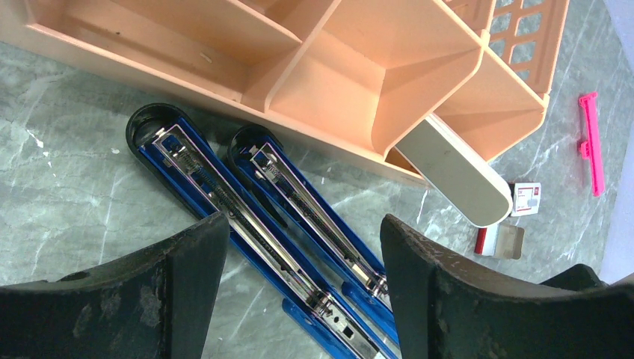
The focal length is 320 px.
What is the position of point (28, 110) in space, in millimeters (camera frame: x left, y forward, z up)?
(117, 129, 29)

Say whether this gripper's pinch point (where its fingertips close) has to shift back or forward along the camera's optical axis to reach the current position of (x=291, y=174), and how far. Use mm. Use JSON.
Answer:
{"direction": "forward", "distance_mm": 31}

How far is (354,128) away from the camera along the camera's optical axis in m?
0.193

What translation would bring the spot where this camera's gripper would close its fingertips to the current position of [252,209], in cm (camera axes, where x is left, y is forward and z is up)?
(2.8, 2.1, 0.3)

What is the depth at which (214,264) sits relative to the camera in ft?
0.420

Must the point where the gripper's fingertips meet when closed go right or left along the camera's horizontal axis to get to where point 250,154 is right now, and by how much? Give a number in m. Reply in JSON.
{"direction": "left", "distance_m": 0.028}

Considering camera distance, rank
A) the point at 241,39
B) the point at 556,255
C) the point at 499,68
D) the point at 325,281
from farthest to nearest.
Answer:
1. the point at 556,255
2. the point at 325,281
3. the point at 499,68
4. the point at 241,39

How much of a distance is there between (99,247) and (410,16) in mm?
177

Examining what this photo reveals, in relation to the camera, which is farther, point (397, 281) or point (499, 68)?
point (499, 68)

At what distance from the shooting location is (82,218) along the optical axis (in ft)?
0.470

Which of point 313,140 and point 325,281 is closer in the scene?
point 313,140

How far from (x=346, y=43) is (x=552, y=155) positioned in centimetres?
39.7

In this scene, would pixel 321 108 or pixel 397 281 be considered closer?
pixel 397 281

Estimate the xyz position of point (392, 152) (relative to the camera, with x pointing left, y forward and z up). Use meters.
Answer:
(-0.052, 0.220, 0.020)

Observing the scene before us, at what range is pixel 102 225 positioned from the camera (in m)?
0.148

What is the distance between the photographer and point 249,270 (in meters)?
0.192

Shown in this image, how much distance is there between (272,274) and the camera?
0.181 meters

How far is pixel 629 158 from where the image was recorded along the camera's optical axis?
26.41 inches

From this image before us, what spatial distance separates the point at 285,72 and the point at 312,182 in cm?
9.1

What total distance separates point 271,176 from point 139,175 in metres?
0.064

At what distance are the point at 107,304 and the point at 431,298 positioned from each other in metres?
0.075

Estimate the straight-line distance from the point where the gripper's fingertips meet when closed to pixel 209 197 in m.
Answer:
0.049

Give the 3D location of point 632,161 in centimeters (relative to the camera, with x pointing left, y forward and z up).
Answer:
(-67.2, 67.7, 4.3)

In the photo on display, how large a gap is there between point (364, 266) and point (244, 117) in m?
0.124

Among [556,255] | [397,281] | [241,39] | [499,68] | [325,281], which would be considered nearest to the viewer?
[397,281]

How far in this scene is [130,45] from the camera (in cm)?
13.7

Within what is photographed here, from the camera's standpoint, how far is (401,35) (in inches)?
6.32
